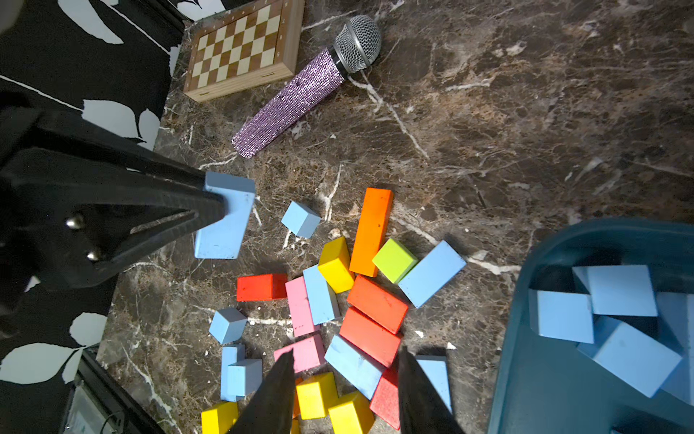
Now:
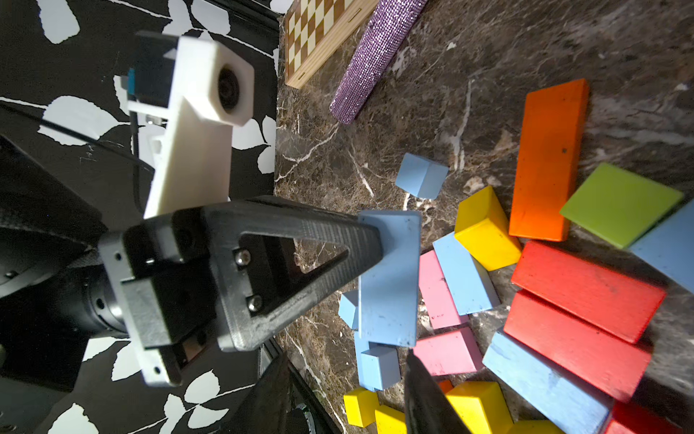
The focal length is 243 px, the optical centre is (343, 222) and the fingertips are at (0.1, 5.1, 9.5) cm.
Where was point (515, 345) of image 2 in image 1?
[343, 342]
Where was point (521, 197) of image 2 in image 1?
[357, 247]
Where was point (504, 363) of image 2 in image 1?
[336, 356]
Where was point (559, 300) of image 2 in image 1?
[368, 311]
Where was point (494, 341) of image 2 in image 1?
[333, 341]
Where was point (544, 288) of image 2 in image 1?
[362, 304]
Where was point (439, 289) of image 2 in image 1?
[303, 305]
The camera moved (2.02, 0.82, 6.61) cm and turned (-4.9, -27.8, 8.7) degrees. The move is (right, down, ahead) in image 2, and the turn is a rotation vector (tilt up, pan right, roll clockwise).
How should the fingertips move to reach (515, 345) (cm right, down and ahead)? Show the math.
Same point in image 1: (343, 342)
Lens distortion: small, but non-square pixels can throw off triangulation
Depth by eye: about 16.5 cm
Right of the camera: about 11.7 cm
Down from the camera: about 7.7 cm
From the fingertips = (right, down, depth) - fingertips = (11.7, 7.7, 16.5) - (0.1, 5.1, 9.5) = (11.6, 2.6, 7.0) cm
If I closed now, would that point be between the fingertips? no
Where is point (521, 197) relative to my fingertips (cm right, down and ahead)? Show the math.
Same point in image 1: (357, 247)
Lens distortion: small
Corrected for the turn = (357, 247) rotated by (4.9, 27.8, -8.7) degrees = (492, 215)
Disparity in x = 492 - 521 = -29 px
Pixels from centre = 492 - 343 = 149 px
Depth = (focal length * move right - pixels from centre * move ahead) / disparity = (243 * 2.02 - 149 * 6.61) / (-29) = (490.86 - 984.89) / (-29) = -494.03 / (-29) = 17.0 cm
Right of the camera = (x - centre x) * depth / focal length = (521 - 343) * 17.0 / 243 = 12.5 cm
Down from the camera = (y - centre y) * depth / focal length = (197 - 222) * 17.0 / 243 = -1.7 cm
From the fingertips = (right, down, depth) - fingertips = (12.5, -1.7, 17.0) - (0.1, 5.1, 9.5) = (12.4, -6.8, 7.5) cm
If I closed now, would that point be between the fingertips? no
